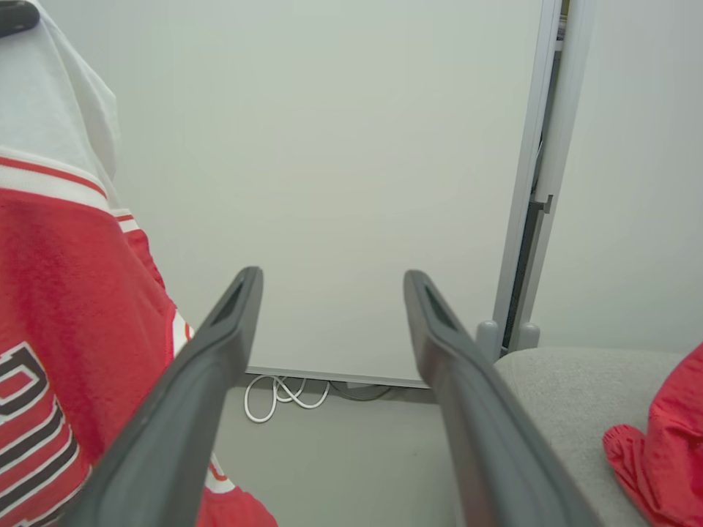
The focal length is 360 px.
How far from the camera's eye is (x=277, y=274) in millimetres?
751

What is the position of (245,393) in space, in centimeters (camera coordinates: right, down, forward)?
(-26.0, 31.8, 86.6)

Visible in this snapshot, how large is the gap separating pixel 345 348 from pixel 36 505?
687 mm

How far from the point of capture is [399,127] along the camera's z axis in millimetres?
629

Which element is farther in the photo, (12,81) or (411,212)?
(411,212)

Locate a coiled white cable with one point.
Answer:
[281, 395]

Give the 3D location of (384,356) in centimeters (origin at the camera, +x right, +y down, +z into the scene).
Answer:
(7.2, 20.6, 80.1)

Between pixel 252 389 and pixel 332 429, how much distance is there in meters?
0.231

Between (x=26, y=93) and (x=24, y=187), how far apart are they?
0.134 ft

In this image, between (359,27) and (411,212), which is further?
(411,212)

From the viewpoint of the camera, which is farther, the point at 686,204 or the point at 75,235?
the point at 686,204

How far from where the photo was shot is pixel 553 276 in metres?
0.704

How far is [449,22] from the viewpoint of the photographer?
0.566 meters

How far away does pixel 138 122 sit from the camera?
0.662 meters

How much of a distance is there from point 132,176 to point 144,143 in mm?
74

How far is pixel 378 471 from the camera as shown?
26.88 inches

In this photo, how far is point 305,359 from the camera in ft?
2.695

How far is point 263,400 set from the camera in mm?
846
